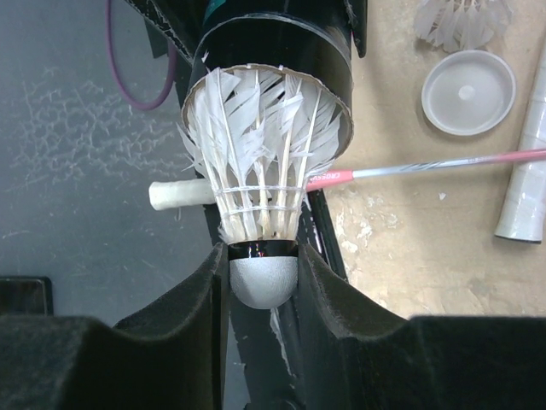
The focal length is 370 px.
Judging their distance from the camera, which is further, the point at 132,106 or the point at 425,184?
the point at 132,106

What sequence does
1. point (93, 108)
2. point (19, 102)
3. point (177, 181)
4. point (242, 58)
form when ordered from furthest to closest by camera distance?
point (19, 102) → point (93, 108) → point (177, 181) → point (242, 58)

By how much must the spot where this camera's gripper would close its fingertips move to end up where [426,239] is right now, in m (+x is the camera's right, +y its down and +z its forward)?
(0.134, 0.012, 0.168)

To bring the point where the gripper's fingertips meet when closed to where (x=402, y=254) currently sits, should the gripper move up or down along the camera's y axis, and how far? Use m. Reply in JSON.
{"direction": "down", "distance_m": 0.025}

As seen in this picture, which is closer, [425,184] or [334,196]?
[425,184]

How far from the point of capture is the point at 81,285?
0.454 metres

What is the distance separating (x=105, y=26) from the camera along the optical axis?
429 mm

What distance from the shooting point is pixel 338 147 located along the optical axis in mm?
143

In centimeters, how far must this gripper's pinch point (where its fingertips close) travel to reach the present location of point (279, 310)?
23.0

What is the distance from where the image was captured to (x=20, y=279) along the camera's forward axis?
48.1cm

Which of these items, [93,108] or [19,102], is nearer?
[93,108]

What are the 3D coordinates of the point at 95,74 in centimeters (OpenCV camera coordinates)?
(-21.1, -15.4, 43.6)

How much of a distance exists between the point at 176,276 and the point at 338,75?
32.4 cm

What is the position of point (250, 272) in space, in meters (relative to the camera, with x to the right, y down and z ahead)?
(-0.008, 0.023, 0.130)

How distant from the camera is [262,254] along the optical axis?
130 millimetres

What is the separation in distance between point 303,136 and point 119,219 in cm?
35.6

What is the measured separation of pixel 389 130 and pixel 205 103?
235 millimetres

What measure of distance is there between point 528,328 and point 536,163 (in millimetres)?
288

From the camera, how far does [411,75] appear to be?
31.7 cm

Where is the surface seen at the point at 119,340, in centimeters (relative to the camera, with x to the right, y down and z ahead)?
(-1.7, 1.5, 3.9)

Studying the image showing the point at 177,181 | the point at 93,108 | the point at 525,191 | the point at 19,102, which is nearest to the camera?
the point at 525,191

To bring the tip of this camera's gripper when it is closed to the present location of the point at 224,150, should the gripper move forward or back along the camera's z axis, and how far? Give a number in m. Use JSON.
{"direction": "back", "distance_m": 0.021}

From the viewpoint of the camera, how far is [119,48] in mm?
423

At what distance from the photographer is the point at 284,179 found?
0.129 meters

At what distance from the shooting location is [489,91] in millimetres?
293

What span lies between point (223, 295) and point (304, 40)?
0.089m

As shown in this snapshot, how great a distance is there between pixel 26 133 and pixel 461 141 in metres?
0.513
